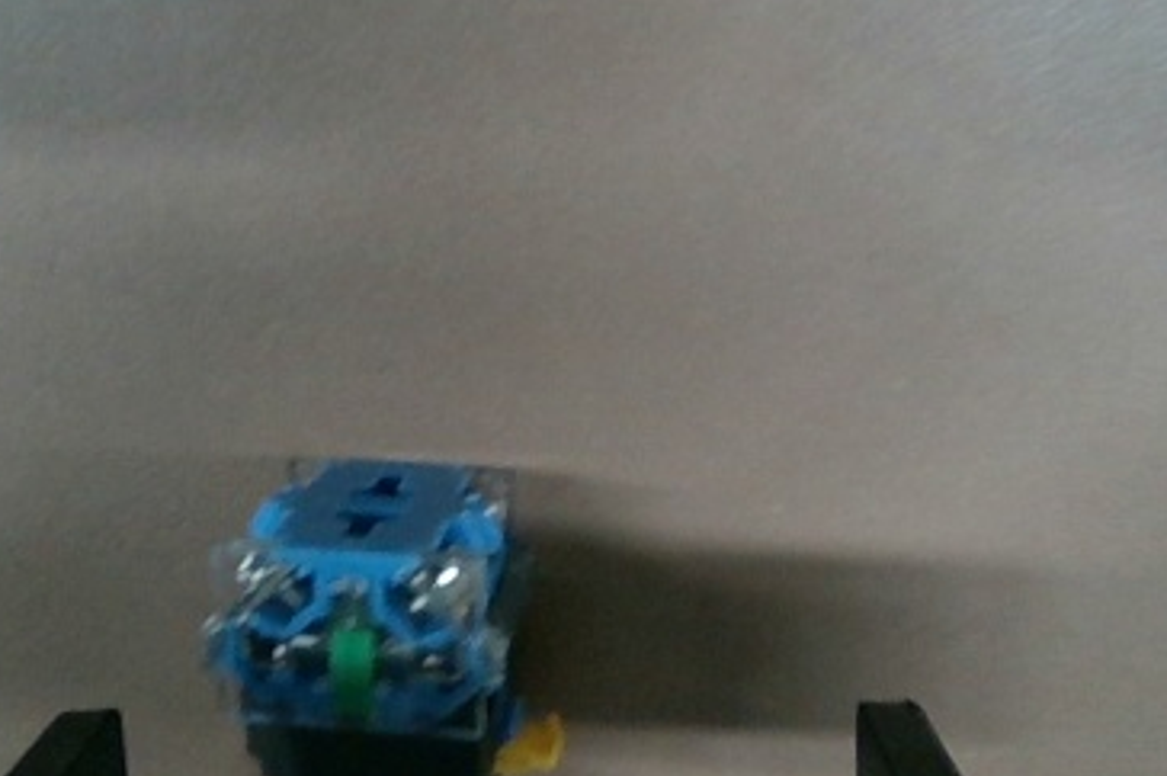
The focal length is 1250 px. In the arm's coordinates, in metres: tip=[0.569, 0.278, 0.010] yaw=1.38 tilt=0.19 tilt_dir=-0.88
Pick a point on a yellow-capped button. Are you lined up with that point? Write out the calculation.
Yellow-capped button: at (363, 626)
Spot straight below the gripper: (493, 729)
Error right in the picture: about -0.013 m
Error up in the picture: about 0.023 m
Picture right, in the arm's axes = (cos(yaw), sin(yaw)) = (cos(1.38), sin(1.38)) = (0.190, 0.982)
Picture up, in the arm's axes = (-sin(yaw), cos(yaw)) = (-0.982, 0.190)
Move = error right * picture right + error up * picture up = -0.013 * (0.190, 0.982) + 0.023 * (-0.982, 0.190) = (-0.025, -0.008) m
Goal = tip + move = (0.569, 0.278) + (-0.025, -0.008) = (0.544, 0.270) m
Distance to move = sqrt((-0.025)^2 + (-0.008)^2) = 0.026 m
Lined up (within 0.02 m)? 0.026 >= 0.02, so no
